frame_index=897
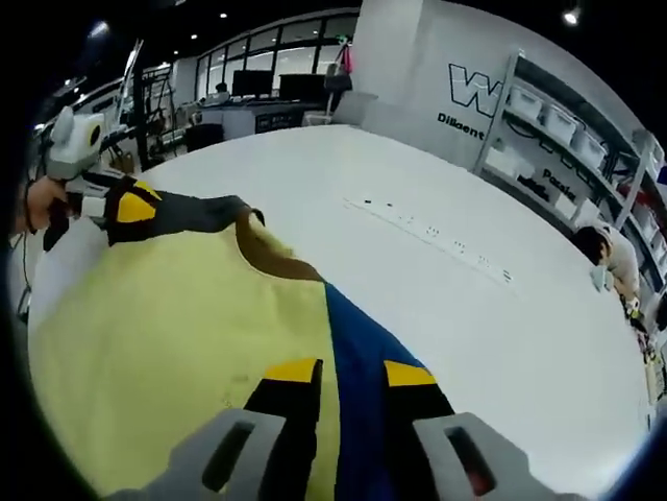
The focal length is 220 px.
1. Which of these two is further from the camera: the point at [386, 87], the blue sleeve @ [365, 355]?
the point at [386, 87]
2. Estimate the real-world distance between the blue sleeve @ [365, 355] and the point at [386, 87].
2.458 m
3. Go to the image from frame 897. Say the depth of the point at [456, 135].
0.746 m
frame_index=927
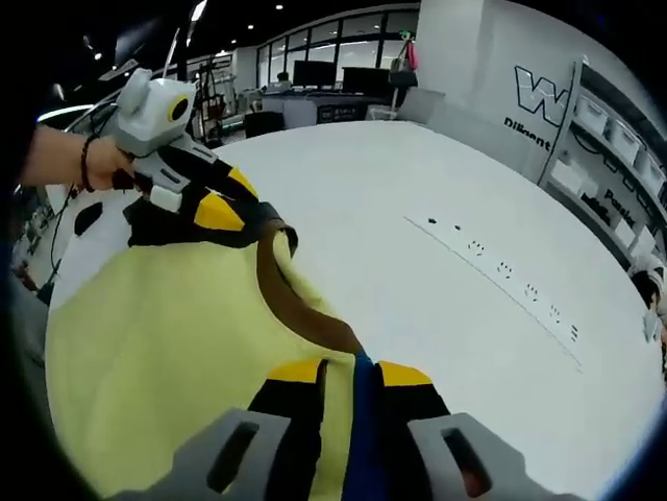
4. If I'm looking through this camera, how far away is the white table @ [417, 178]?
0.328 m
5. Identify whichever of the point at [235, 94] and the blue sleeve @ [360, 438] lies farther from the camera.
the point at [235, 94]
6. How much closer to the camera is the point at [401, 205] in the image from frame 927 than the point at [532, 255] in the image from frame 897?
0.063 m
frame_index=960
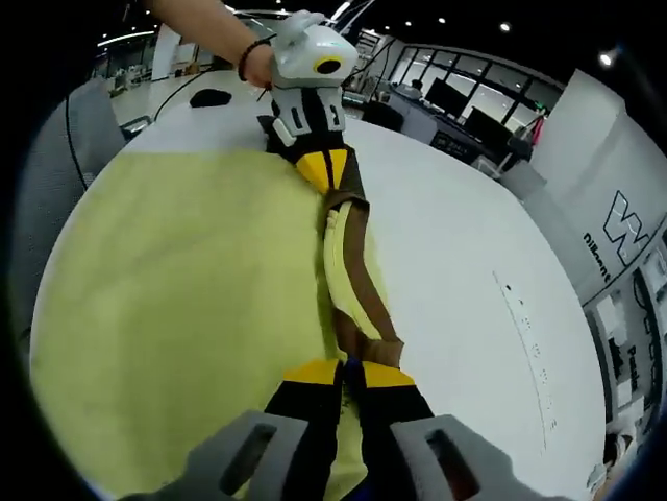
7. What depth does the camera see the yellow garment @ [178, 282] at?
0.114 m
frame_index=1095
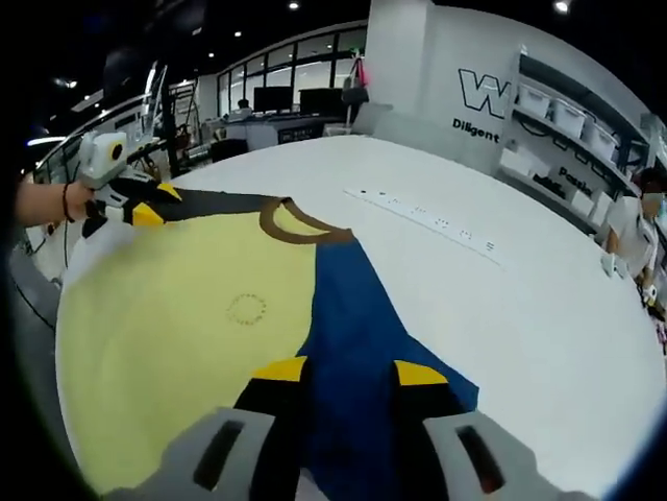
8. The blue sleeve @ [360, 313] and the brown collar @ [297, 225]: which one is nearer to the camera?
the blue sleeve
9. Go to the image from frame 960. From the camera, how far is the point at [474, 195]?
0.428 m
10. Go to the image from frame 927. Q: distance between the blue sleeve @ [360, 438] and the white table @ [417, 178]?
0.348 m
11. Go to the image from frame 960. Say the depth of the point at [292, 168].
0.229 m
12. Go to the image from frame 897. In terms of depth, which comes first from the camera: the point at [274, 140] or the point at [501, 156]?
the point at [274, 140]
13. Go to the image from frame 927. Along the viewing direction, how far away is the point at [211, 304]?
0.140 m
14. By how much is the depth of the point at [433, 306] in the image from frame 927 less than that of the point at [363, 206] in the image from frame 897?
0.139 m
